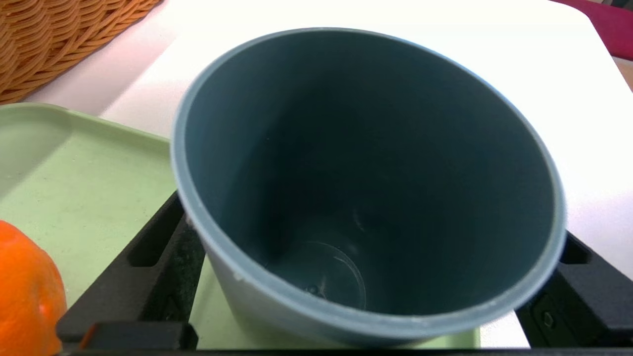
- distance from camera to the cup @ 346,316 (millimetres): 42
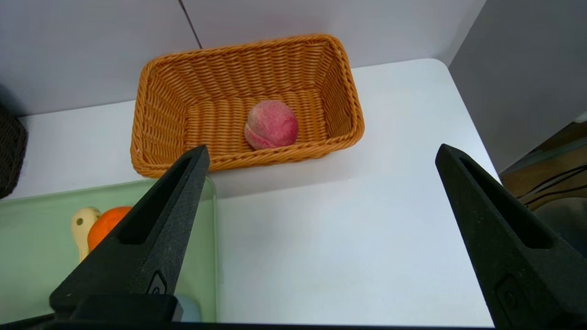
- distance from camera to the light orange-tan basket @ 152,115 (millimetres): 411
